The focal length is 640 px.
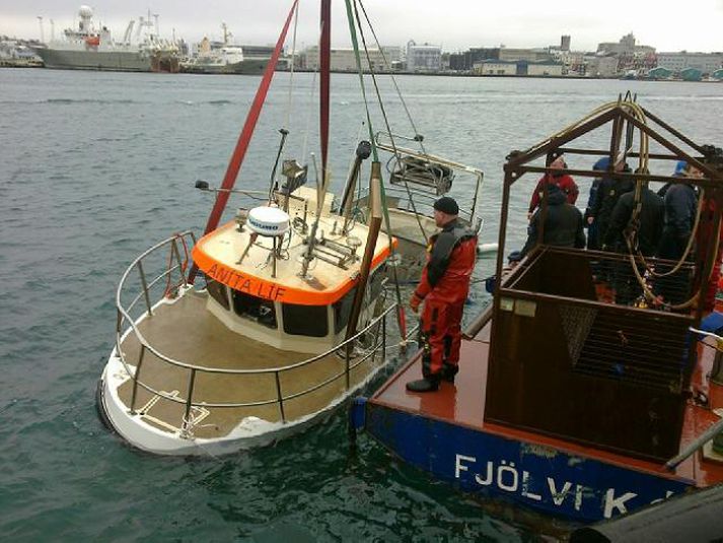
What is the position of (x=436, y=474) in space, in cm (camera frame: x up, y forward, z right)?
(-225, 711, 83)

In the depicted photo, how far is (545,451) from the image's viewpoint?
251 inches

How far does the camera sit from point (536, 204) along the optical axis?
11.1 m

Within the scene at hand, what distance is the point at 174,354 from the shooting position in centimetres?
945

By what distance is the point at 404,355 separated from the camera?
1089cm

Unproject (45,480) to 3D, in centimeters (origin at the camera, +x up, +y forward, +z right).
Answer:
(-273, 837, -413)

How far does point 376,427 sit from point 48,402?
596 centimetres

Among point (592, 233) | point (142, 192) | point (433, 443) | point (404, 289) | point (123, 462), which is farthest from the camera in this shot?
point (142, 192)

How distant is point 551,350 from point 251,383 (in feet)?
14.3

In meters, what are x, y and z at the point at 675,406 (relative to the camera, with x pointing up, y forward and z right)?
(-1.24, 5.89, 2.89)

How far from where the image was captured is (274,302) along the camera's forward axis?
9141 millimetres

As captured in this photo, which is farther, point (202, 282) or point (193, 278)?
point (202, 282)

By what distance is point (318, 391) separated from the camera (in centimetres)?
900

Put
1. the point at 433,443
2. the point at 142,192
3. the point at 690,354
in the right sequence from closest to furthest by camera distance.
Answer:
the point at 690,354, the point at 433,443, the point at 142,192

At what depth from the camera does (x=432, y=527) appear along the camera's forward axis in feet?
23.9

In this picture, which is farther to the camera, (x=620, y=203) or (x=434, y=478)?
(x=620, y=203)

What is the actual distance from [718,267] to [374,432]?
4992mm

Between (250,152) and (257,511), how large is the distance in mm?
35719

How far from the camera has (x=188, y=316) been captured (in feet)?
35.1

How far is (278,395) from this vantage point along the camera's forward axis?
790 cm

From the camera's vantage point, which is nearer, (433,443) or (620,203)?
(433,443)

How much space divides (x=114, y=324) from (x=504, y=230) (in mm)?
9859

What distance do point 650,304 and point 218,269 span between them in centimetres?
569
